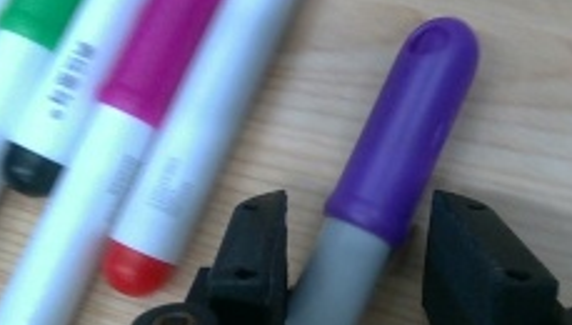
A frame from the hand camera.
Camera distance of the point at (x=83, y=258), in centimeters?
11.4cm
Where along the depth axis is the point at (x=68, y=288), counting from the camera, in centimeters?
11.4cm
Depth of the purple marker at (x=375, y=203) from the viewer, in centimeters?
10.3cm
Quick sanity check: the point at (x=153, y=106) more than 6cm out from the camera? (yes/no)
yes
